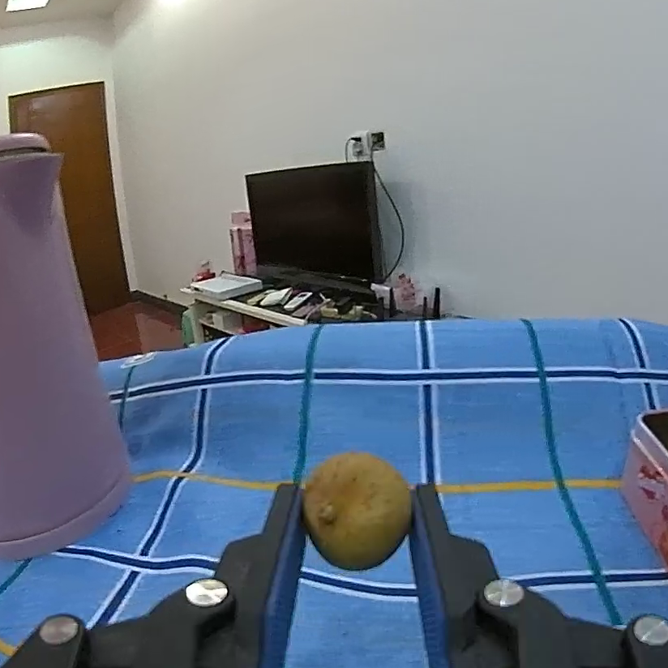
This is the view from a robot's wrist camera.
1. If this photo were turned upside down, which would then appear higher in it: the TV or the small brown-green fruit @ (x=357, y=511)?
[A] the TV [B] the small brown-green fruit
B
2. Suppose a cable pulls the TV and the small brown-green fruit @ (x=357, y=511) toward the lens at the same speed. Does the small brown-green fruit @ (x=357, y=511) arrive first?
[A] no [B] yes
B
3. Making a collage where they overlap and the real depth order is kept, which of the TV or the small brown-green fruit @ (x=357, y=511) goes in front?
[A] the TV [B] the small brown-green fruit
B
